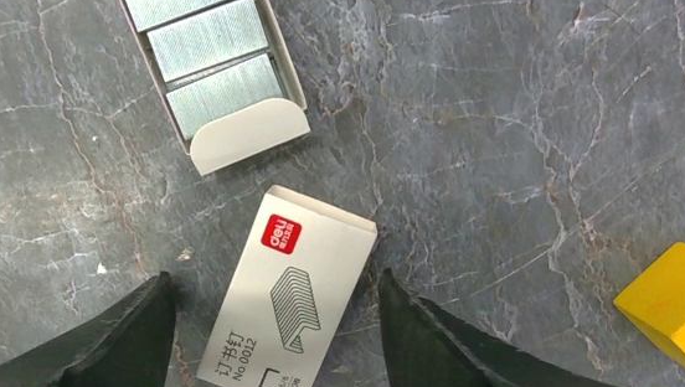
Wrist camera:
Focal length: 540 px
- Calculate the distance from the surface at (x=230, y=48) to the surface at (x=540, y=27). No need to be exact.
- approx 8 cm
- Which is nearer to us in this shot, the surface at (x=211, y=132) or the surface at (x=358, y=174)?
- I'd say the surface at (x=211, y=132).
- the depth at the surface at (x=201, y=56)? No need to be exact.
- 12 cm from the camera.
